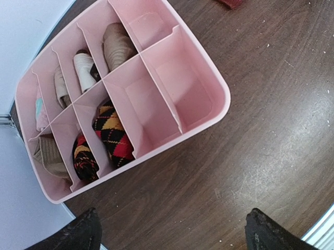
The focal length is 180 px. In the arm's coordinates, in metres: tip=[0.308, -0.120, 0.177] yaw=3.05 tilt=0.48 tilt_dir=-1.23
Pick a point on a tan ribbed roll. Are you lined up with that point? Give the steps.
Tan ribbed roll: pixel (47, 157)
Spot straight below the gripper: (197, 167)
Error right in the picture: about -0.217 m
Error up in the picture: about 0.011 m
Picture right, in the arm's axes = (cos(yaw), sin(yaw)) = (cos(3.05), sin(3.05)) = (-0.996, 0.091)
Picture up, in the arm's axes = (-sin(yaw), cos(yaw)) = (-0.091, -0.996)
Move = error right * picture right + error up * picture up = -0.217 * (-0.996, 0.091) + 0.011 * (-0.091, -0.996) = (0.215, -0.031) m
Target = tip + move = (0.308, -0.120) + (0.215, -0.031) = (0.523, -0.151) m
Length of the move = sqrt(0.215^2 + (-0.031)^2) = 0.217 m
Lined up (within 0.02 m)? 0.217 >= 0.02, so no
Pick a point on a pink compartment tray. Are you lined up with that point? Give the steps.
Pink compartment tray: pixel (180, 86)
Spot straight below the gripper: (197, 167)
Error right in the picture: about -0.025 m
Error up in the picture: about 0.120 m
Picture right, in the arm's axes = (cos(yaw), sin(yaw)) = (cos(3.05), sin(3.05)) = (-0.996, 0.091)
Picture up, in the arm's axes = (-sin(yaw), cos(yaw)) = (-0.091, -0.996)
Move = error right * picture right + error up * picture up = -0.025 * (-0.996, 0.091) + 0.120 * (-0.091, -0.996) = (0.014, -0.122) m
Target = tip + move = (0.308, -0.120) + (0.014, -0.122) = (0.322, -0.242) m
Length of the move = sqrt(0.014^2 + (-0.122)^2) = 0.123 m
Lined up (within 0.02 m)? 0.123 >= 0.02, so no
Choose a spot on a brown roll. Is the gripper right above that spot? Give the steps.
Brown roll: pixel (117, 46)
Spot straight below the gripper: (197, 167)
Error right in the picture: about -0.108 m
Error up in the picture: about 0.176 m
Picture right, in the arm's axes = (cos(yaw), sin(yaw)) = (cos(3.05), sin(3.05)) = (-0.996, 0.091)
Picture up, in the arm's axes = (-sin(yaw), cos(yaw)) = (-0.091, -0.996)
Move = error right * picture right + error up * picture up = -0.108 * (-0.996, 0.091) + 0.176 * (-0.091, -0.996) = (0.092, -0.185) m
Target = tip + move = (0.308, -0.120) + (0.092, -0.185) = (0.400, -0.305) m
Length of the move = sqrt(0.092^2 + (-0.185)^2) = 0.207 m
Lined up (within 0.02 m)? 0.207 >= 0.02, so no
